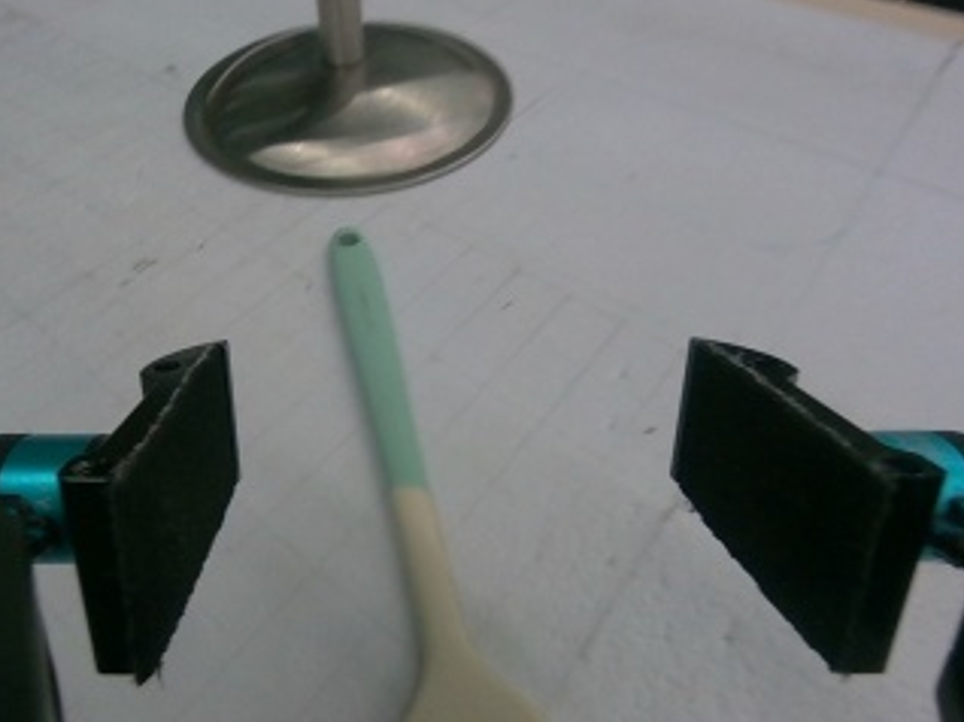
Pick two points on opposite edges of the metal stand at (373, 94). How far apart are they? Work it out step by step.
Actual size ≈ 14.6 cm
Edges: (192, 94), (510, 94)
Apparent size = 510 − 192 = 318 px
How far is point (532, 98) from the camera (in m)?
0.293
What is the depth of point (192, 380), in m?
0.086
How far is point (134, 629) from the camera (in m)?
0.068
